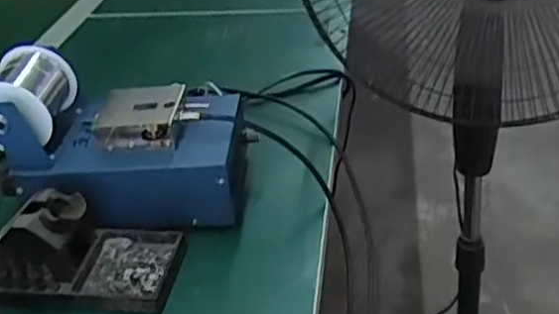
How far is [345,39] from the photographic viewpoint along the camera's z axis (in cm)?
70.7

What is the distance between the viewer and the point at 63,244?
492mm

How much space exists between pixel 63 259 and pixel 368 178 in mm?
1326

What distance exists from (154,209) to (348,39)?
0.29 metres

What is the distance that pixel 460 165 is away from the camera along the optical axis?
0.90m

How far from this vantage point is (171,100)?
1.837ft

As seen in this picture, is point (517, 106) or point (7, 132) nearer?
point (7, 132)

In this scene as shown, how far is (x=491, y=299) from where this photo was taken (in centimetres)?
144.6

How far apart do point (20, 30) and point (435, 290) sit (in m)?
1.07

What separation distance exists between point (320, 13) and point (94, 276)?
35.7 centimetres

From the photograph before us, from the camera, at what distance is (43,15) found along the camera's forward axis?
48.86 inches

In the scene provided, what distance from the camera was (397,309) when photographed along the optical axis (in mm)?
1468

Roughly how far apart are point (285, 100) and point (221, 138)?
0.19 metres

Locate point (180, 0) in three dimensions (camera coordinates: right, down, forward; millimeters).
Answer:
(-159, -252, 1051)

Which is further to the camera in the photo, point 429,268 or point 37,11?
point 429,268

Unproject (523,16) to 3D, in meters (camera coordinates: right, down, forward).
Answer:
(0.239, -0.138, 0.627)

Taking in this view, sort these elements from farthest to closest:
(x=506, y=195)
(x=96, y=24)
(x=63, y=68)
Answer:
1. (x=506, y=195)
2. (x=96, y=24)
3. (x=63, y=68)

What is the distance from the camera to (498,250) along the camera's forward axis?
1.55m

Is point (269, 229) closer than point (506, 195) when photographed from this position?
Yes

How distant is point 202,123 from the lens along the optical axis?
55.9cm

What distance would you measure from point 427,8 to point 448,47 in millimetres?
46

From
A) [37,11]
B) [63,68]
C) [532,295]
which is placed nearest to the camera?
[63,68]

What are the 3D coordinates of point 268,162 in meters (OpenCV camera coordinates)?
(-0.010, 0.005, 0.582)
